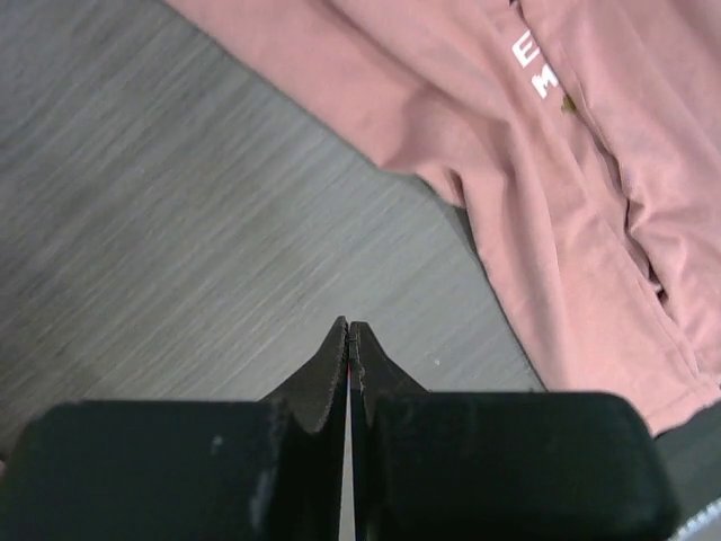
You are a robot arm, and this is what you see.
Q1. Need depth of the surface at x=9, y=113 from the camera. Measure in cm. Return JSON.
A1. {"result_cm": 20.3}

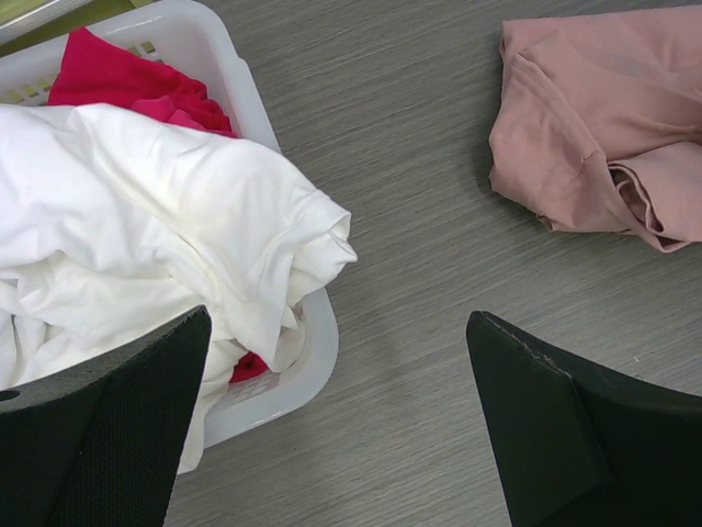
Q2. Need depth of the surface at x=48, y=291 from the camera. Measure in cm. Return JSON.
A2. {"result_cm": 20.5}

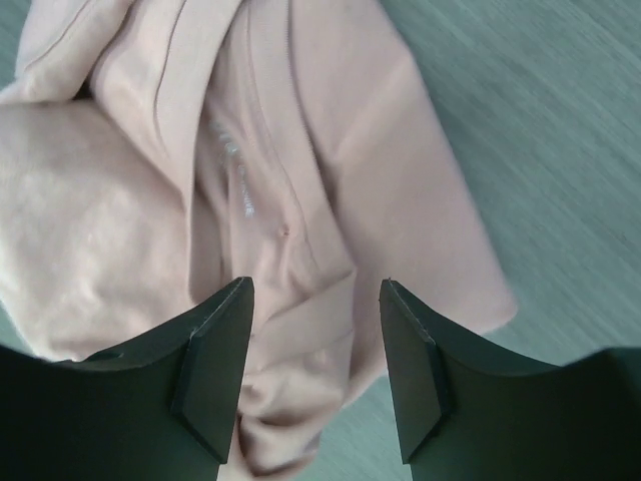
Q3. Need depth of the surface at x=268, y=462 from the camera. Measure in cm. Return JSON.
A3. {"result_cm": 18.5}

